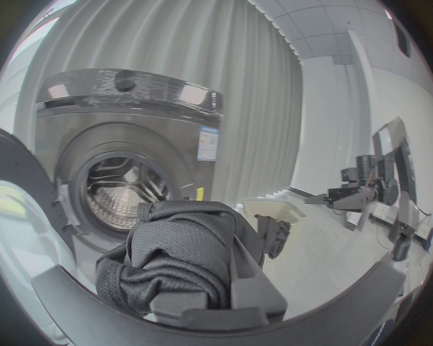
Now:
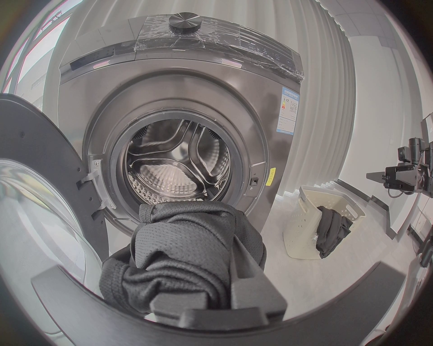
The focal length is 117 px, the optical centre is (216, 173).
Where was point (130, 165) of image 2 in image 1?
[89, 187]
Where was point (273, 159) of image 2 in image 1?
[199, 181]
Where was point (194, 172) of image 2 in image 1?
[145, 193]
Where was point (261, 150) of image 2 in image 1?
[188, 176]
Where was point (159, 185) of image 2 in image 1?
[115, 206]
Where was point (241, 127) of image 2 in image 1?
[169, 160]
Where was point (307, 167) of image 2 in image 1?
[256, 181]
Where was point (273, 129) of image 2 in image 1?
[194, 159]
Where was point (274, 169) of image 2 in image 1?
[202, 188]
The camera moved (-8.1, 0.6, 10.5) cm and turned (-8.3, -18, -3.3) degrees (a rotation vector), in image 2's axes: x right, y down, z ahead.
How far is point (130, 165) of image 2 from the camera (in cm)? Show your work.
Match in image 1: (89, 187)
Lens distortion: too large to triangulate
Depth ≈ 46.6 cm
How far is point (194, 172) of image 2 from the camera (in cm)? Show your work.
Match in image 1: (145, 193)
Lens distortion: too large to triangulate
Depth ≈ 55.9 cm
